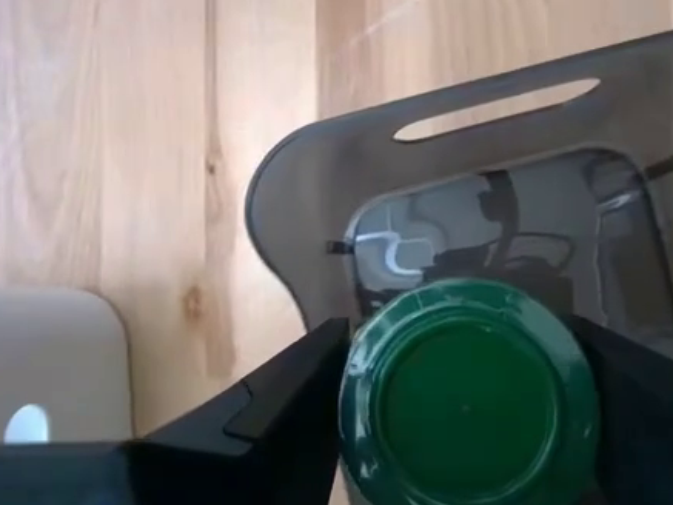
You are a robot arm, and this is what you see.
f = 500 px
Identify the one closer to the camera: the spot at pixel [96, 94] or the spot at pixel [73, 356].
The spot at pixel [73, 356].
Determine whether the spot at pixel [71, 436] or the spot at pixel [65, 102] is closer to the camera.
The spot at pixel [71, 436].
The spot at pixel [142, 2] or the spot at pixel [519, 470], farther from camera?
The spot at pixel [142, 2].
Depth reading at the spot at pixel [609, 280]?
7.0 inches.
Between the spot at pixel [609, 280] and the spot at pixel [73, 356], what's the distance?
7.7 inches.
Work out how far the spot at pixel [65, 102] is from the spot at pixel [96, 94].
0.6 inches.
